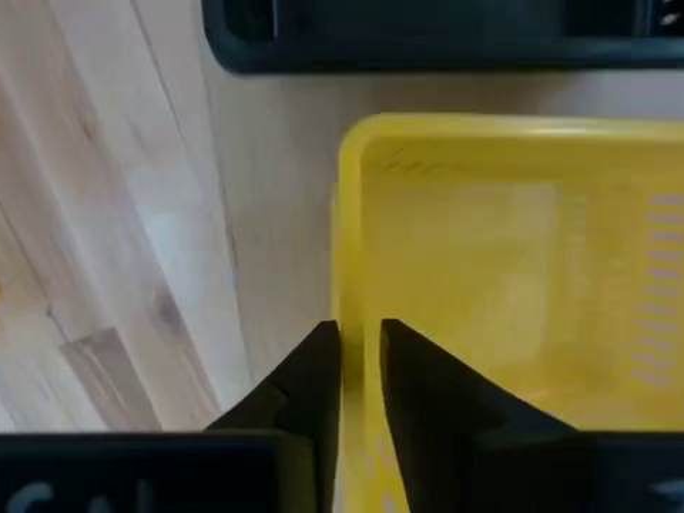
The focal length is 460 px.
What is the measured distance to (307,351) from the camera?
8.6cm

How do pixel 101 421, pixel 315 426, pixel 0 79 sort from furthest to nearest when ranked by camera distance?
pixel 101 421 → pixel 0 79 → pixel 315 426

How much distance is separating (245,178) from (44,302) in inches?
6.12

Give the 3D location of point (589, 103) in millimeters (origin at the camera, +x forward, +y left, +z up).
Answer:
(342, -178, 110)

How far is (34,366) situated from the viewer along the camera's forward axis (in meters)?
0.30

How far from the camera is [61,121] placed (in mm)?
275

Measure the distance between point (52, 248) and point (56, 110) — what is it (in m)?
0.09

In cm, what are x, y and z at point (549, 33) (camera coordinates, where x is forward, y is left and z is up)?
(30.9, -13.5, 14.6)

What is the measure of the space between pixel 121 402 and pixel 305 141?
0.22 meters

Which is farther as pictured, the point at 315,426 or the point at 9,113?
the point at 9,113

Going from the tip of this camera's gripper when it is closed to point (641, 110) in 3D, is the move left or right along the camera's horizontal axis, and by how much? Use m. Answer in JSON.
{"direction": "right", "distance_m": 0.217}

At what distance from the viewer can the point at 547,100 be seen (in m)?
0.34

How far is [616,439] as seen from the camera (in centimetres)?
3.6

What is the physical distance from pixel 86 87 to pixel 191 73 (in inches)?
2.55

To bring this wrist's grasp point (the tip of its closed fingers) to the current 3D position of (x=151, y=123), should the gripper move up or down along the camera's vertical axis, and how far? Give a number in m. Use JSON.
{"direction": "up", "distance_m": 0.105}

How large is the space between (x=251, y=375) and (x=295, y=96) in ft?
0.64

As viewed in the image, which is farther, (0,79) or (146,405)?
(146,405)

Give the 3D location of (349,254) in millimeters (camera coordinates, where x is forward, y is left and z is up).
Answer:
(103, -2, 0)

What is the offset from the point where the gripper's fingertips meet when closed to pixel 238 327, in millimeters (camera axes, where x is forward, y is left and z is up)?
(209, 76, -29)

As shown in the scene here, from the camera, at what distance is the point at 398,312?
0.20 meters

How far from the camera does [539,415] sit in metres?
0.06

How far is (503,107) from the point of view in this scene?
0.33m

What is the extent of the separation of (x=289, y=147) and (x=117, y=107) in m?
0.11

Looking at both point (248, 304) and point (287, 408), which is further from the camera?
point (248, 304)

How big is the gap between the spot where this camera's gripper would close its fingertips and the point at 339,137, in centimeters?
22.3

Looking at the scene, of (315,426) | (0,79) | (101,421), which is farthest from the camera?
(101,421)

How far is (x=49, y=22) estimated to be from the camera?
26.5cm
